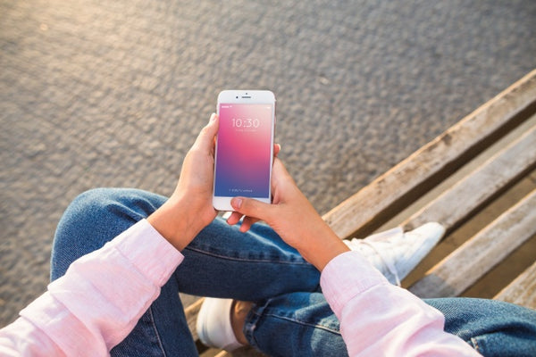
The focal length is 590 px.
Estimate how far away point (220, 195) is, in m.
0.729
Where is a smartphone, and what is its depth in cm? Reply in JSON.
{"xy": [244, 146], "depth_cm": 74.5}
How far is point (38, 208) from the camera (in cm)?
96.8
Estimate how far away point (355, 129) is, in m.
1.060
